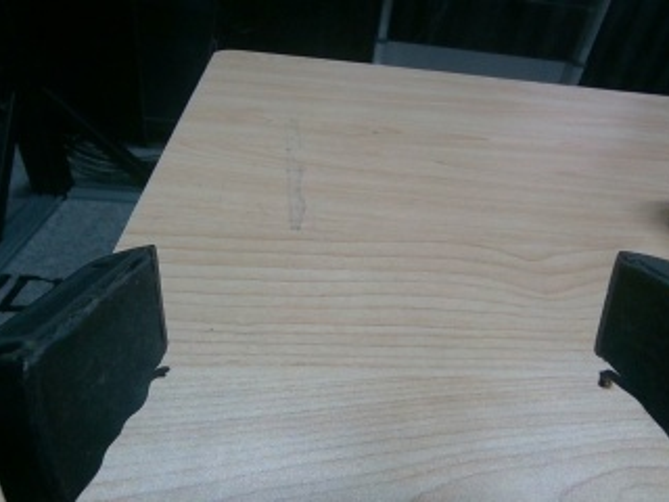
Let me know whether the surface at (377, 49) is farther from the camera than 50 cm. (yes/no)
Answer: Yes
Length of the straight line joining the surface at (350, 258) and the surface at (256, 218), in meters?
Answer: 0.055
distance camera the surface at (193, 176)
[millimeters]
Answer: 264
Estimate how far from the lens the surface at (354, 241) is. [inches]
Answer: 9.0
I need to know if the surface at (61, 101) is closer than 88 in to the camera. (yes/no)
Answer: Yes
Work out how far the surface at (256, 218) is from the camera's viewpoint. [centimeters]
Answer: 23.5
